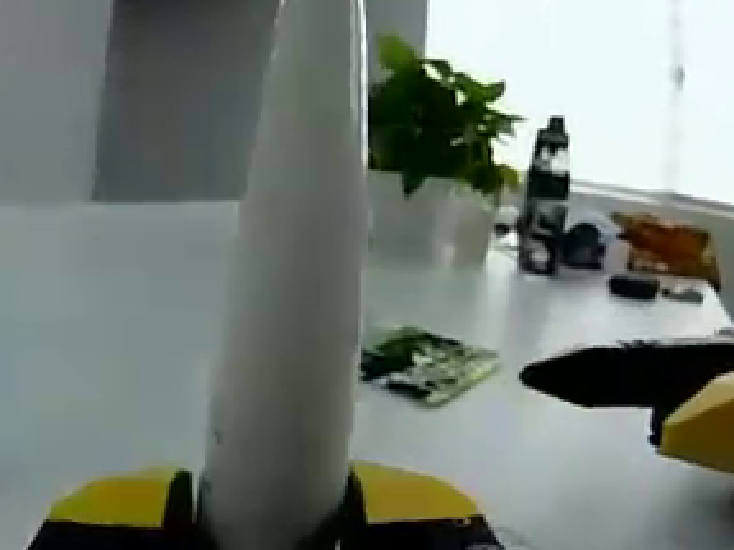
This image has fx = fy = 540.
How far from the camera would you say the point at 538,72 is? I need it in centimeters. The depth is 215.9 cm.
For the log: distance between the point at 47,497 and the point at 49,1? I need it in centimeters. Estimated: 282.7 cm.
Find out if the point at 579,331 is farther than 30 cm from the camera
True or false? true
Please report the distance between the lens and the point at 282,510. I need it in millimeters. 88 mm from the camera.
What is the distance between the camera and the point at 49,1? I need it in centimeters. It's 212.7 cm away.
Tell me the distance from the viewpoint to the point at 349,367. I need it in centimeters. The depth is 9.3 cm.
